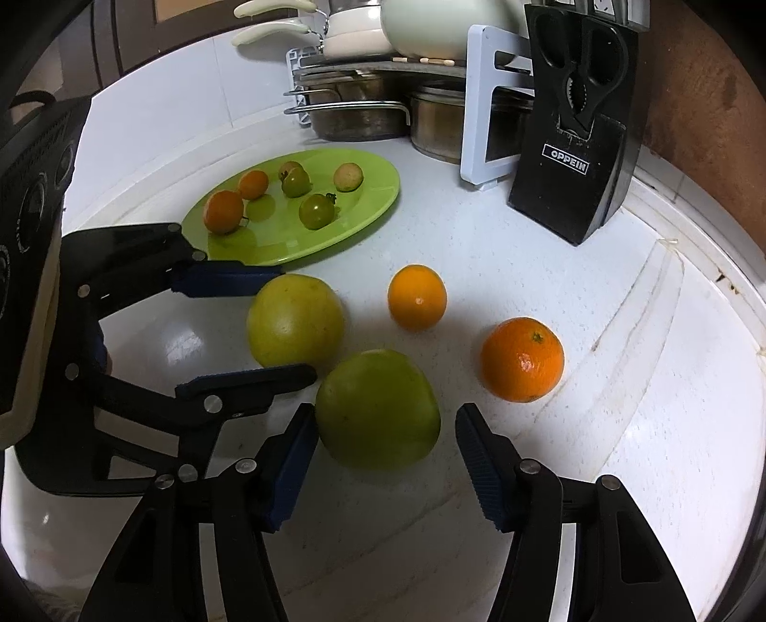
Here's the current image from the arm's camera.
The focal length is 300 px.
(1) If the frame stays fixed, which way must the picture move to put the black knife block at 570,184 in the centre, left or right?
Solution: left
(2) Of the statements the black knife block at 570,184 is nearer or the small orange at 522,357 is nearer, regarding closeness to the lens, which one holds?
Solution: the small orange is nearer
(3) If the camera were focused on the black knife block at 570,184, would switching to the green fruit at 378,417 mean focusing nearer?
Solution: yes
(4) Does the left side of the frame lie nearer to the small orange at 522,357 than the right side does?
Solution: no
(5) Suppose the image were accidentally flipped left-to-right. On which side of centre would the black knife block at 570,184 then be, right or left?
Solution: left
(6) If a sheet were pulled sideways across the picture so it covered the green fruit at 378,417 before the small orange at 522,357, which side would it come from, left or right?
Solution: left
